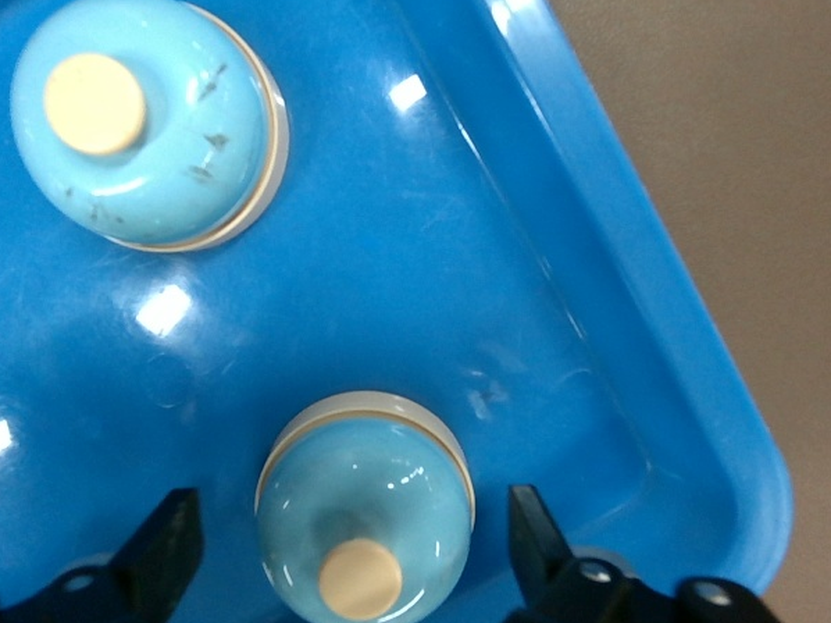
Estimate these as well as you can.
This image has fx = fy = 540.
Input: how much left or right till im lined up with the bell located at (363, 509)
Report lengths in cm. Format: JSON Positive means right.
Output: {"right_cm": 0.4}
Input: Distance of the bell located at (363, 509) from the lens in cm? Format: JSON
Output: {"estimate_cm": 13.2}
